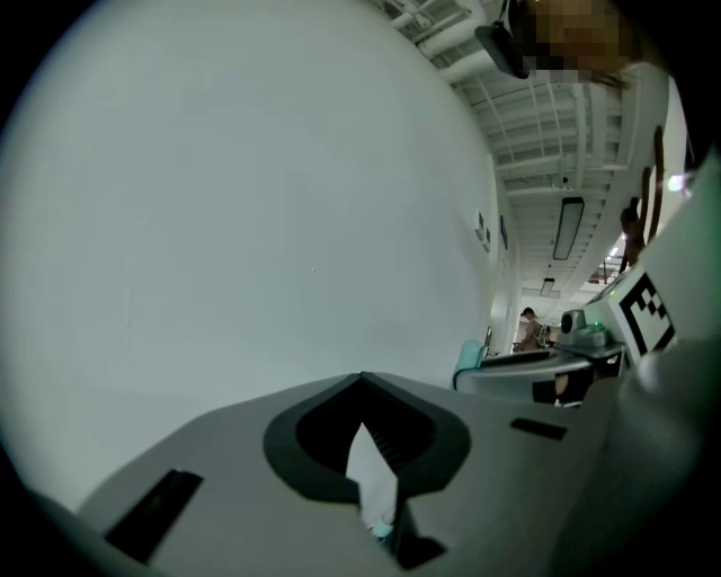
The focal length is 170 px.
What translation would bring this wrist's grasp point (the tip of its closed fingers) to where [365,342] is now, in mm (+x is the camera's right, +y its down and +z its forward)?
(-1, 21, 117)

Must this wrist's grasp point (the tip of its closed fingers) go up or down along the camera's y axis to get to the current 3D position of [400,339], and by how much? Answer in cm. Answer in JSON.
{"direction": "down", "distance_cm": 3.4}

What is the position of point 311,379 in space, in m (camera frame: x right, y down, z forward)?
(-0.057, 0.106, 0.180)

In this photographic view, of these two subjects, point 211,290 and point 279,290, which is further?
point 279,290

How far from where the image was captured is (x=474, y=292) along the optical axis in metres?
0.527

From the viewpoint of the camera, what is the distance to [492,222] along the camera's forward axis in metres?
0.670

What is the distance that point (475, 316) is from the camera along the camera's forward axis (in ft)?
1.855

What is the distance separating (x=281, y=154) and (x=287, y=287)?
5.43 inches

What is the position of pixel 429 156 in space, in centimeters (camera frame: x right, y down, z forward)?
(15.6, -29.6, 31.0)

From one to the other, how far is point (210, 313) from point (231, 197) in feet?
0.335

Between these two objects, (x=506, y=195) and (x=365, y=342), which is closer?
(x=365, y=342)

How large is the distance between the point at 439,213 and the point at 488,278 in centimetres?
51.4

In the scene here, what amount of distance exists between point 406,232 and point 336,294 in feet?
0.524

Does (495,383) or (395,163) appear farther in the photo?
(395,163)

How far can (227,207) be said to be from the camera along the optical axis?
117mm

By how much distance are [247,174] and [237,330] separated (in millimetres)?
144

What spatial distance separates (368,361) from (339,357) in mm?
53

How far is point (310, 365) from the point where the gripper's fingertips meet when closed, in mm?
100

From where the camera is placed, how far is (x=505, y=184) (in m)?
1.152

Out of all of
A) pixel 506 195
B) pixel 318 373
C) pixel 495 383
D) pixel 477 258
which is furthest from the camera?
pixel 506 195

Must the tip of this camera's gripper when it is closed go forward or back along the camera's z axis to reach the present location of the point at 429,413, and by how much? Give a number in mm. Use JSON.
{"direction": "back", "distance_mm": 54}

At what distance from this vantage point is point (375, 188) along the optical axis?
0.721 ft

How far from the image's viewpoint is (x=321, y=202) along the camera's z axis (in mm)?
173

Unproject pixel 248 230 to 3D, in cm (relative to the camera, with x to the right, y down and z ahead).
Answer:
(-9.9, -5.1, 13.1)

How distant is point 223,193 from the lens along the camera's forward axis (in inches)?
4.44

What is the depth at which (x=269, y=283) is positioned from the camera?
5.81 inches

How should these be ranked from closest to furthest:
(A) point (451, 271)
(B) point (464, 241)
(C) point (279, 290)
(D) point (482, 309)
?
(C) point (279, 290)
(A) point (451, 271)
(B) point (464, 241)
(D) point (482, 309)
